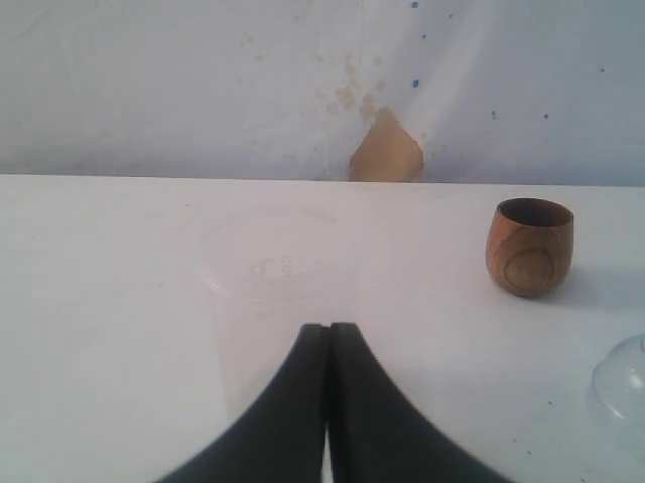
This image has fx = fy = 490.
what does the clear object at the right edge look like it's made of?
It looks like clear glass or plastic.
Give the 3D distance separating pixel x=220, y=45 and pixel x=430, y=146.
Measured in 3D, the distance from pixel x=220, y=45 to pixel x=430, y=146 is 347 mm.
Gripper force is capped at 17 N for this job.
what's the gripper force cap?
The gripper force cap is 17 N.
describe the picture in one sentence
A dark gripper points over a white table with a brown wooden cup and a clear rounded object on the right, in front of a pale, stained wall.
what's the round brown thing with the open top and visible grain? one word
cup
